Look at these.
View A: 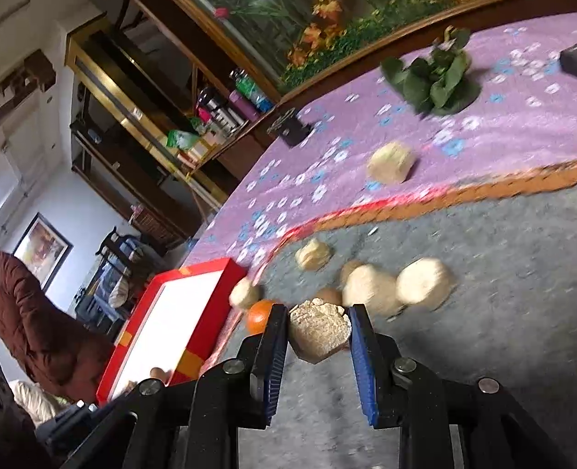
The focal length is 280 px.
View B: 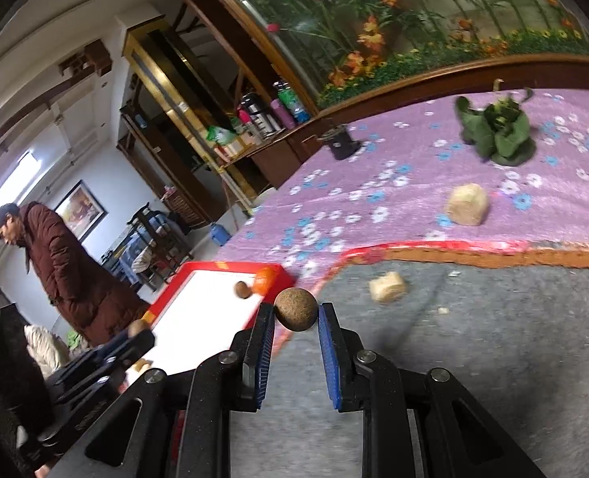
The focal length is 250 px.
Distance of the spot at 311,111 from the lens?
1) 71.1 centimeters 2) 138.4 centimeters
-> 2)
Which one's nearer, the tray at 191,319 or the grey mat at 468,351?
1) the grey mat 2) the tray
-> 1)
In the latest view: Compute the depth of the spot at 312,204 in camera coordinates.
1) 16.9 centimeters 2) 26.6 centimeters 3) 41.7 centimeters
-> 3)
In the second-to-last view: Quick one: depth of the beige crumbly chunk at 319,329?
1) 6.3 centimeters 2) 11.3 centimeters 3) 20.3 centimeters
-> 2)
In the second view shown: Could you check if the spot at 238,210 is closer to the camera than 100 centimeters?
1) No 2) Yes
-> 1)
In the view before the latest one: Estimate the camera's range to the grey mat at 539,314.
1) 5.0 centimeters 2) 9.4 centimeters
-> 2)
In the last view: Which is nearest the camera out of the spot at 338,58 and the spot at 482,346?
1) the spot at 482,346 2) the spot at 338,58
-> 1)
